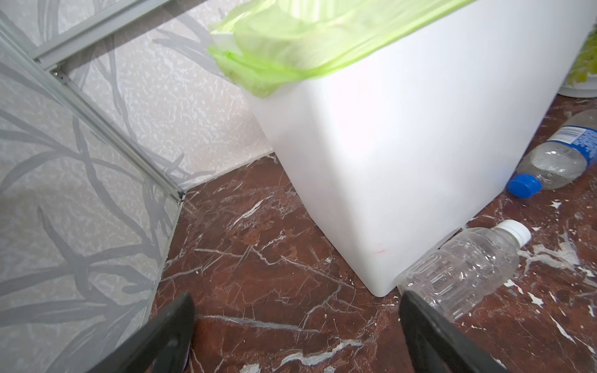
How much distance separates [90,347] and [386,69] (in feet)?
1.92

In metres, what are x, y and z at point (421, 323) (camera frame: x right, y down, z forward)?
(0.047, 0.048, 0.079)

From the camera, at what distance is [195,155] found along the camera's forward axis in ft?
2.07

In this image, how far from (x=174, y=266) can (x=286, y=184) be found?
30.7cm

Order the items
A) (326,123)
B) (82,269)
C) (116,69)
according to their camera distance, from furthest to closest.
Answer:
(116,69) > (82,269) > (326,123)

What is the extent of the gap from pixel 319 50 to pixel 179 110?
0.58 meters

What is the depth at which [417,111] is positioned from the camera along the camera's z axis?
120 millimetres

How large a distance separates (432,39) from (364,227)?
0.384 ft

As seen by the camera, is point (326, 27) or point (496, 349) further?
point (496, 349)

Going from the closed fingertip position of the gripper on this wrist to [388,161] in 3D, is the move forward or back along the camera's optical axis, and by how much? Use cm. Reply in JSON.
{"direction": "forward", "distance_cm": 3.7}

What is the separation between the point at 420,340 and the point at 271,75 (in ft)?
0.42

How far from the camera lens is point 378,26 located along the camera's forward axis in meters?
0.08

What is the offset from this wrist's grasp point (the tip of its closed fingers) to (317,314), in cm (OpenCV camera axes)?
(3.1, 12.6, 21.3)

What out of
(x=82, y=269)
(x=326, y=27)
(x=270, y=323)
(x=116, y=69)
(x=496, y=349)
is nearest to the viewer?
(x=326, y=27)

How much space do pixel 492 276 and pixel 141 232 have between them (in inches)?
27.22

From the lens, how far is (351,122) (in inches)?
4.01

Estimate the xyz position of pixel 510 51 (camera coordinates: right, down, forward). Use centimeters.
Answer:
(13.8, -8.2, 13.6)

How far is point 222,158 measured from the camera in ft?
2.15

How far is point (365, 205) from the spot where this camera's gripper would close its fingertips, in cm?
8.1

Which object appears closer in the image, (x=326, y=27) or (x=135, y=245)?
(x=326, y=27)

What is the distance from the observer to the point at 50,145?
1.371 ft

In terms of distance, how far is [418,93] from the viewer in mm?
113

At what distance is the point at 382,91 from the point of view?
0.327 ft

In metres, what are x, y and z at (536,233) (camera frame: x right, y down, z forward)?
(0.319, 0.060, 0.278)

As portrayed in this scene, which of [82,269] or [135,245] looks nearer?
[82,269]

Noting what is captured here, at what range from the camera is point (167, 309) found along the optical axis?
0.08 meters

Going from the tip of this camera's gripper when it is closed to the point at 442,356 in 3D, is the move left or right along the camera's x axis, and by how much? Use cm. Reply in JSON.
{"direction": "right", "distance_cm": 4.8}
